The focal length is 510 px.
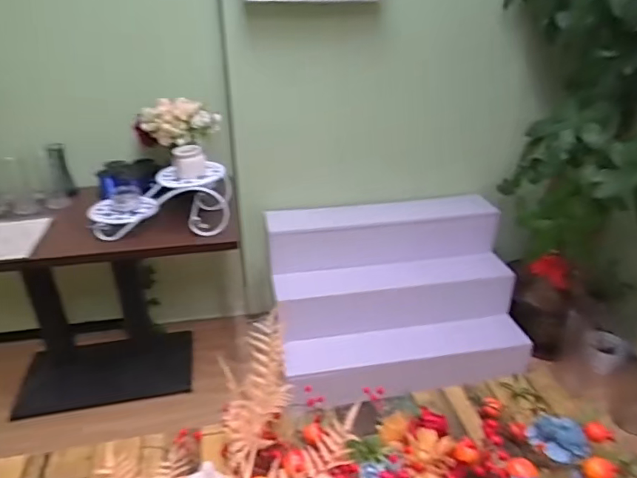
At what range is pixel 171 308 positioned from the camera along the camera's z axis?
2.221m

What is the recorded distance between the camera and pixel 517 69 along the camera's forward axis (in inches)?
77.83

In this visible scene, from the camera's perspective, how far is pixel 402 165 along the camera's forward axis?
2327 mm

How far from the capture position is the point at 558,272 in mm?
1832

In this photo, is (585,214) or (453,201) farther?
(453,201)

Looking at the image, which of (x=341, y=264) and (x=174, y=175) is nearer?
(x=174, y=175)

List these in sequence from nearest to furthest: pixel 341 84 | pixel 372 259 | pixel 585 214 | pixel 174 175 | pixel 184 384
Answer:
pixel 174 175 → pixel 585 214 → pixel 341 84 → pixel 184 384 → pixel 372 259

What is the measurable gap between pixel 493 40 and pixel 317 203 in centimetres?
96.8

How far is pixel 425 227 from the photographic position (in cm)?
249.1

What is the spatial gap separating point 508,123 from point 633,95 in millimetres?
587

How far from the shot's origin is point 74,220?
1683 mm

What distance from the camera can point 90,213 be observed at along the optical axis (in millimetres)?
1576

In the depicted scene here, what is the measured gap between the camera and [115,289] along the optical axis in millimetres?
1898

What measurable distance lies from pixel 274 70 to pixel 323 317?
1.320m

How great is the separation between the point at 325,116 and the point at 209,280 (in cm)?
86.3

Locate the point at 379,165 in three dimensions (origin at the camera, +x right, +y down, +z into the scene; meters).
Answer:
(0.265, -0.317, 2.195)

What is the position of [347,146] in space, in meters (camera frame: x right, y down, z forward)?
(0.119, -0.381, 2.091)

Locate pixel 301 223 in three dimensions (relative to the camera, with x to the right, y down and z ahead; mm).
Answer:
(-91, -81, 2720)

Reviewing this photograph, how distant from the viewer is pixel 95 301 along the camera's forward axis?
6.248ft

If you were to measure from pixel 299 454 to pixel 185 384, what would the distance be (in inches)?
57.51

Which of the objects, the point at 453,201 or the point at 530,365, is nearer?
the point at 530,365

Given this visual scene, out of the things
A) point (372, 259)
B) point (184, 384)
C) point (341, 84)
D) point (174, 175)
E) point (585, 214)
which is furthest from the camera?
point (372, 259)

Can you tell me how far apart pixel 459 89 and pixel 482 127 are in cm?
20.7
